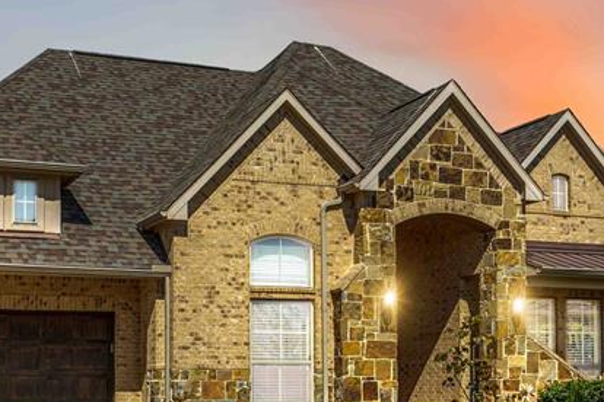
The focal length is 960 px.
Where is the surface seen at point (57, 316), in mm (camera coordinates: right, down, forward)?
(-5414, 2582, 20877)

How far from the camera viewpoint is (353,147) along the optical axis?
23583mm

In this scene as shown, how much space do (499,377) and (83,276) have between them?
9921 mm

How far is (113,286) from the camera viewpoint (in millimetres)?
21253

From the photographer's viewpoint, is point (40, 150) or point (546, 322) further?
point (546, 322)

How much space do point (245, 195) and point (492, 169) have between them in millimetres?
6033

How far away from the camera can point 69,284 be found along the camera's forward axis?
68.0 feet

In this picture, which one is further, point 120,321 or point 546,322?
point 546,322

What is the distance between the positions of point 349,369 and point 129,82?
1037cm

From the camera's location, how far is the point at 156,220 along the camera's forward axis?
21.0 meters

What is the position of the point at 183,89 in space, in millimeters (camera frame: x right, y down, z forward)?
(-3326, -3120, 26902)

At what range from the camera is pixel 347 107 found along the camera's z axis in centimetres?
2575

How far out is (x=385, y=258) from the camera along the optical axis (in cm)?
2204

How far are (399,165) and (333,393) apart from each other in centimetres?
535

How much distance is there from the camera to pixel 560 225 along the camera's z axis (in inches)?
1208

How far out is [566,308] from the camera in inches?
1113

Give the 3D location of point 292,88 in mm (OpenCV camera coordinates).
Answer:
(-291, -2919, 25407)

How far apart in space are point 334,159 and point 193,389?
622 centimetres

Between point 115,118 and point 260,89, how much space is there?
4148mm

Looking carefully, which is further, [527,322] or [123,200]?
[527,322]

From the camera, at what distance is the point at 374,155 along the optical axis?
22308 mm
